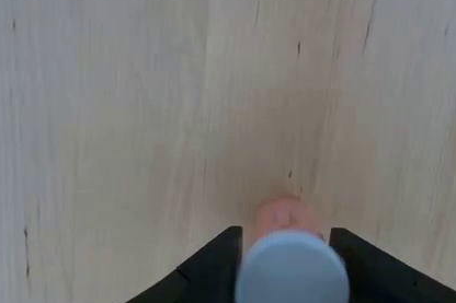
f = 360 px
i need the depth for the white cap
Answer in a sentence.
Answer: Relative to the camera, the white cap sits at a depth of 7.8 cm.
